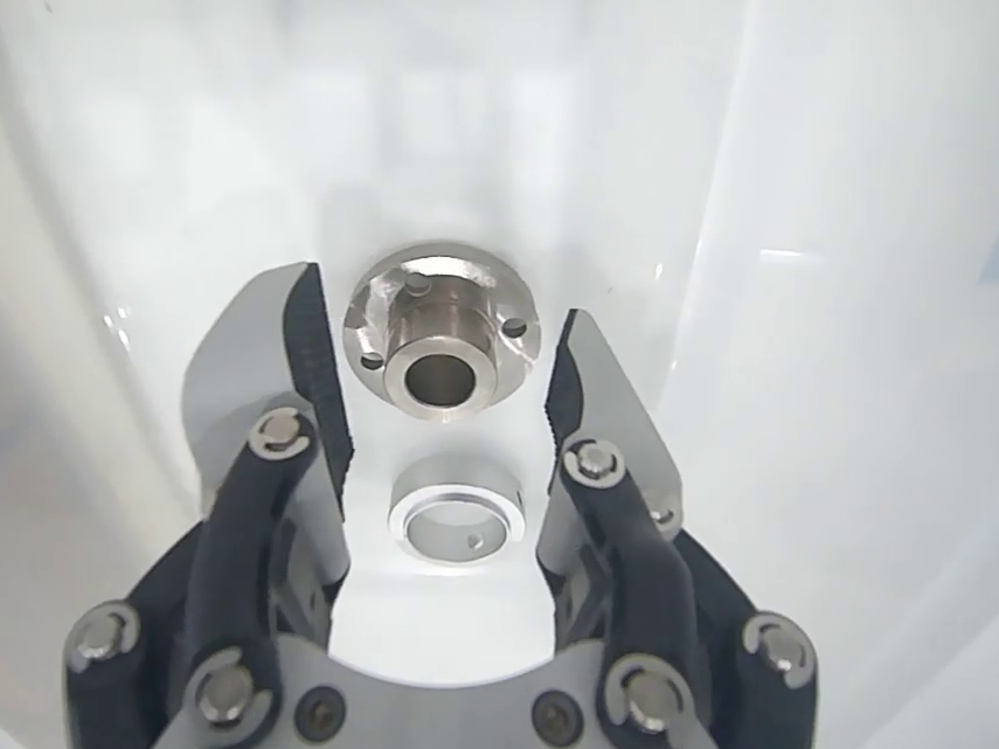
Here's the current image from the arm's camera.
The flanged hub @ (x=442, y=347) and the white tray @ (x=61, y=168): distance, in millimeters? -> Best guess: 111 millimeters.
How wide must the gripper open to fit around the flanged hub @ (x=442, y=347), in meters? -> 0.053 meters or so.
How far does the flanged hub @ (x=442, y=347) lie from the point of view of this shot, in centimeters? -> About 13.9 centimeters from the camera.
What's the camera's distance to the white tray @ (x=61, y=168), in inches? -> That's 5.7 inches.
